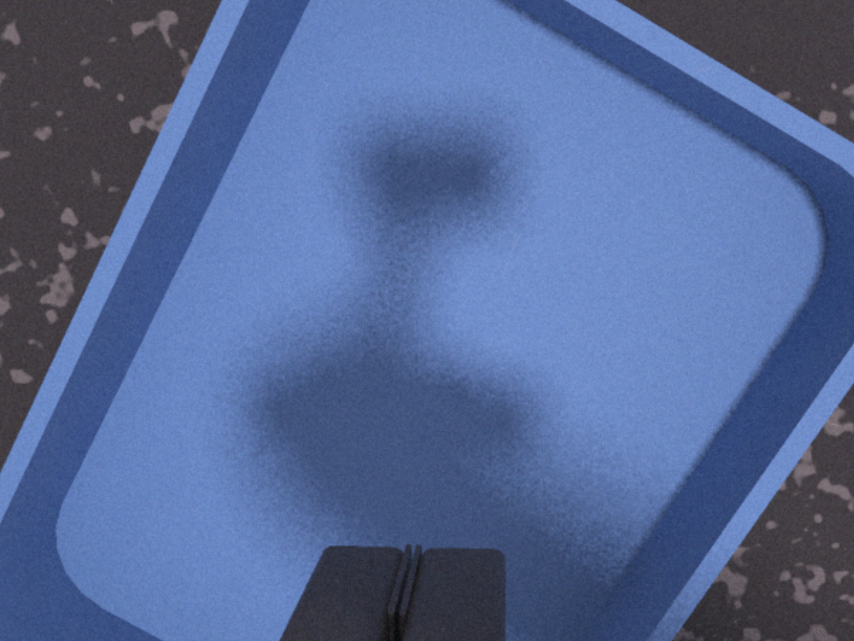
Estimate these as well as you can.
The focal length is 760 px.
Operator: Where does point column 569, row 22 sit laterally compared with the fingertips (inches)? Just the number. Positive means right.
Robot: 1.2
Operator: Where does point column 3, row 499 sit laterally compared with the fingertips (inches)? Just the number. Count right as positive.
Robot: -5.3
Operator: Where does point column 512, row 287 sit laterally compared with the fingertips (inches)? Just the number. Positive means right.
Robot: 0.6
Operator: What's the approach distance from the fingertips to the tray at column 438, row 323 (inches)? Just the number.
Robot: 5.2
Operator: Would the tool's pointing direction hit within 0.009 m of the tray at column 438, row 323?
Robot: No
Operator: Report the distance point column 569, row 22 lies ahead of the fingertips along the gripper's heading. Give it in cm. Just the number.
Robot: 11.1
